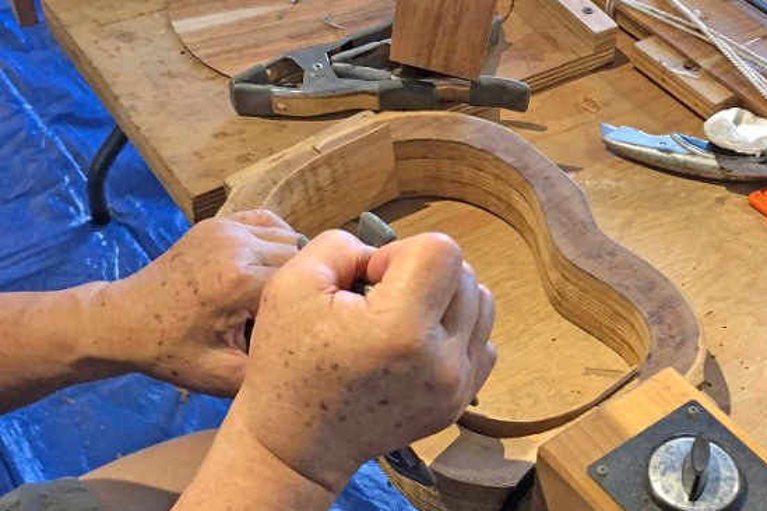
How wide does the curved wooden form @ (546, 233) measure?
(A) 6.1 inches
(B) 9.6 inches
(B) 9.6 inches
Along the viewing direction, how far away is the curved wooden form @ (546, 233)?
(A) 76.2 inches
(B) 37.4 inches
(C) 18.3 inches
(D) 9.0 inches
(B) 37.4 inches
